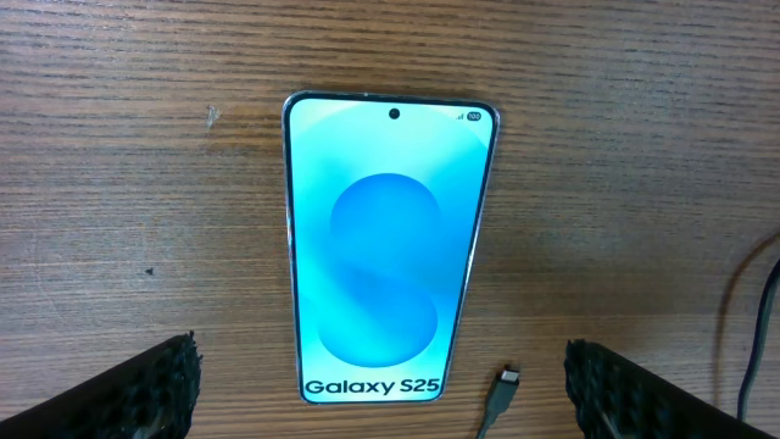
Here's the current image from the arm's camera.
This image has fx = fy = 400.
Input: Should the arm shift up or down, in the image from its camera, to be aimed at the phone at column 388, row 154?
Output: Up.
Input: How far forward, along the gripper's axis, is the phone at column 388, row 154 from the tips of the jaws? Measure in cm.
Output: 5.8 centimetres.
